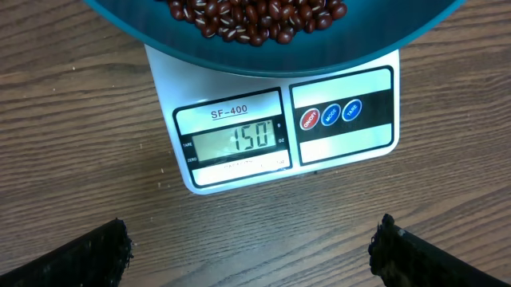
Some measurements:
range to the white scale at x=261, y=130 from gripper tips: 8.7 cm
range to the blue bowl at x=382, y=24 from gripper tips: 9.8 cm
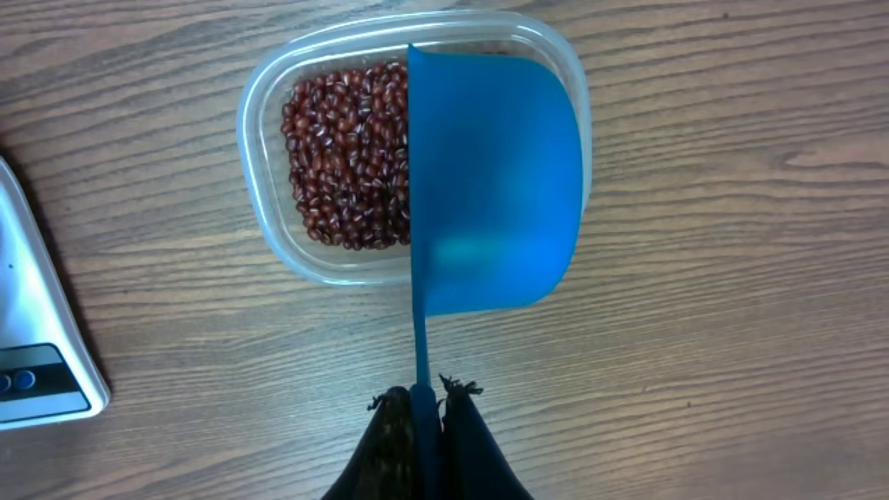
range to the white scale at x=53, y=389 from gripper tips: 31.4 cm
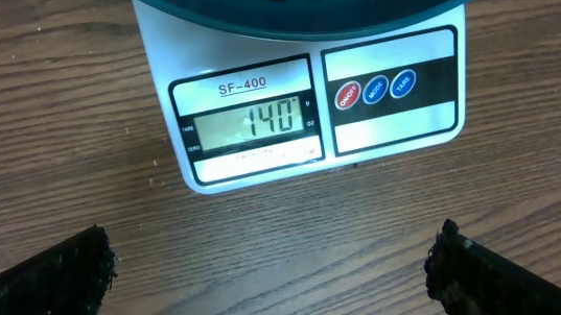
range to the white scale at x=284, y=110 from gripper tips: 8.7 cm
